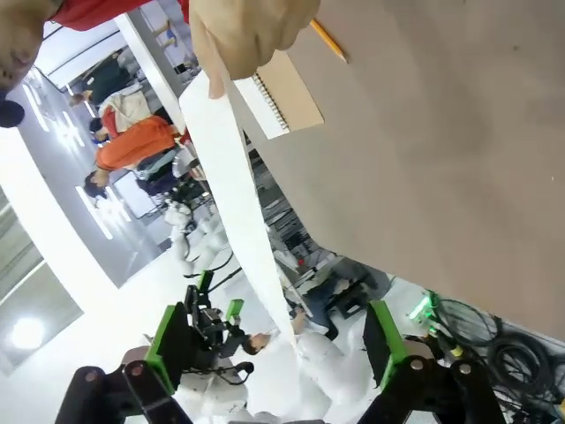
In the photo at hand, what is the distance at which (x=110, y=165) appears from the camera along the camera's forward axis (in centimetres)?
235.6

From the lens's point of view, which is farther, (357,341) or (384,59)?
(357,341)

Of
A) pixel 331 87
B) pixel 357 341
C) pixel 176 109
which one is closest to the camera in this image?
pixel 331 87

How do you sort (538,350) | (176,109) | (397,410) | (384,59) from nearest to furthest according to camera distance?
(397,410) → (384,59) → (538,350) → (176,109)

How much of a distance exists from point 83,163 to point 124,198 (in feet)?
3.488

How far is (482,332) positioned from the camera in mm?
679

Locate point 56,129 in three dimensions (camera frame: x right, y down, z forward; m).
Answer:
(-3.828, -1.521, 4.311)

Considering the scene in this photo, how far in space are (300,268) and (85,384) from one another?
3147 mm

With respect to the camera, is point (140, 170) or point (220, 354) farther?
point (140, 170)

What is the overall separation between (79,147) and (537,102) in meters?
6.423

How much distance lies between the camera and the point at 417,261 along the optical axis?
50.1 cm

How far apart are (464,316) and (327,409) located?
0.455 m

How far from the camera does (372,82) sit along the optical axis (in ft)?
1.106

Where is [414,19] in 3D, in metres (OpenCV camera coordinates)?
(0.118, -0.178, 0.230)

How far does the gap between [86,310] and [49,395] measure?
149.9 centimetres

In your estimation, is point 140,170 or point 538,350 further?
point 140,170

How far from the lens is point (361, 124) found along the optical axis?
41.0cm

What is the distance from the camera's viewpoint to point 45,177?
11.175ft

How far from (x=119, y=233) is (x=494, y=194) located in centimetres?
581.0

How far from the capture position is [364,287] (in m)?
3.890

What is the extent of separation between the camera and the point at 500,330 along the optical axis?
1.947 ft

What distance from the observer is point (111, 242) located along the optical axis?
4686 mm

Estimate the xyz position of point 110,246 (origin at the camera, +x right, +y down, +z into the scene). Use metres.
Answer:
(-2.733, 0.439, 4.564)
